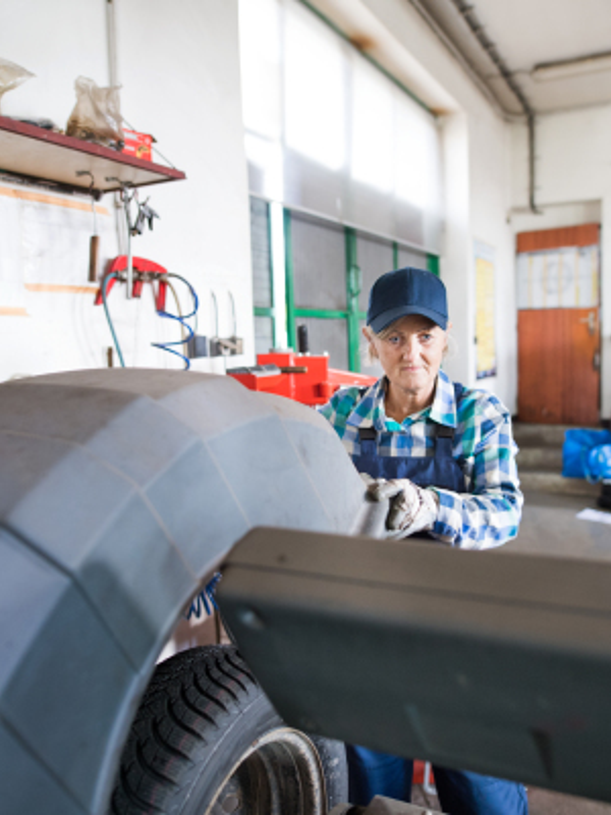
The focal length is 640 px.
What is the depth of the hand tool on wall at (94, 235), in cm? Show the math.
Endpoints: (83, 170), (96, 281)
Real span ≈ 36.0 cm
Span in pixels = √((96 − 83)² + (281 − 170)²) = 112 px
Depth = focal length × real span ÷ span in pixels = 640 × 36.0 ÷ 112 = 205.7 cm
